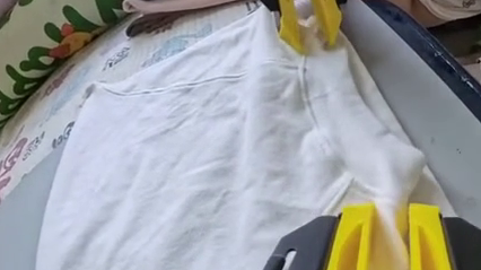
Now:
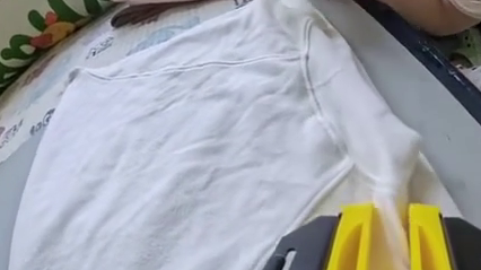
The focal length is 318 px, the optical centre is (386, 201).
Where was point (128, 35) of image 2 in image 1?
[143, 45]
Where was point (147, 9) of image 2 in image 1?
[160, 18]
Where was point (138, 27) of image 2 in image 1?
[153, 36]
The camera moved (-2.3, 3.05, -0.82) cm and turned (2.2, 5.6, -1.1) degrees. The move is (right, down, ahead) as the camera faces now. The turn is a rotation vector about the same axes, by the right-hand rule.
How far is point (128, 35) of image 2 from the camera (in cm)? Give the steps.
Match in image 1: (143, 45)
Lens distortion: too large to triangulate
Estimated depth ≈ 60.3 cm
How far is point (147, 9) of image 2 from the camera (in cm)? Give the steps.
Match in image 1: (160, 18)
Lens distortion: too large to triangulate
Estimated depth ≈ 63.2 cm
